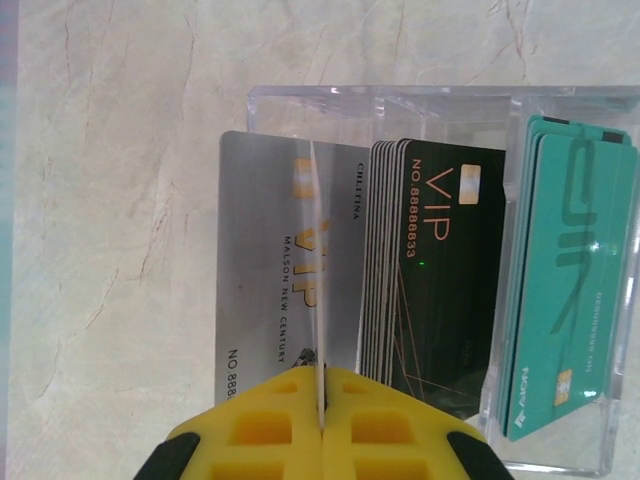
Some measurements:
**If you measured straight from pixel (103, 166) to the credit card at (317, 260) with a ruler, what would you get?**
roughly 0.144m

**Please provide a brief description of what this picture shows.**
The picture shows a yellow gripper in front of silver, black and teal cards, with a clear plastic holder, on a pale marbled surface.

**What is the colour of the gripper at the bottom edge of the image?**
The gripper is mainly yellow.

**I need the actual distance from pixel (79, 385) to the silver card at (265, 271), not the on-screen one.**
About 0.185m, straight-line.

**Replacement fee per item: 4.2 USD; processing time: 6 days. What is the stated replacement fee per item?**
4.2 USD

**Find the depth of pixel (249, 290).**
It's about 0.108m away.

